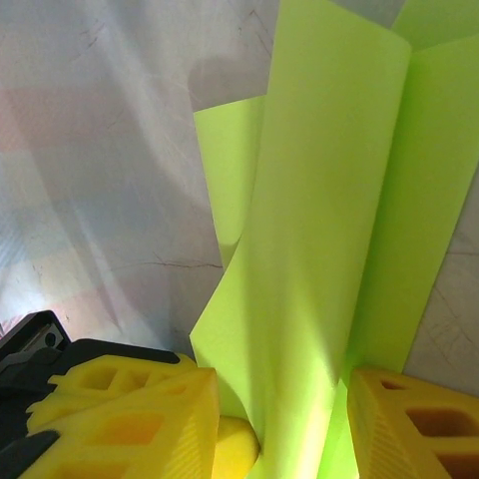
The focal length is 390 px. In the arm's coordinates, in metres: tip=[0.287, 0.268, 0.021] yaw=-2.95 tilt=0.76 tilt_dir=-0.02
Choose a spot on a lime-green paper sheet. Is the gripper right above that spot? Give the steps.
Lime-green paper sheet: pixel (465, 40)
Going straight down, the gripper lands at: (284, 388)
Error right in the picture ≈ 0.030 m
Error up in the picture ≈ 0.072 m
Picture right, in the arm's axes = (cos(yaw), sin(yaw)) = (cos(-2.95), sin(-2.95)) = (-0.982, -0.190)
Picture up, in the arm's axes = (-sin(yaw), cos(yaw)) = (0.190, -0.982)
Move = error right × picture right + error up × picture up = 0.030 × (-0.982, -0.190) + 0.072 × (0.190, -0.982) = (-0.016, -0.076) m
Goal = tip + move = (0.287, 0.268) + (-0.016, -0.076) = (0.271, 0.192) m
Distance to move = √((-0.016)² + (-0.076)²) = 0.078 m
Lined up (within 0.02 m)? 0.078 ≥ 0.02, so no
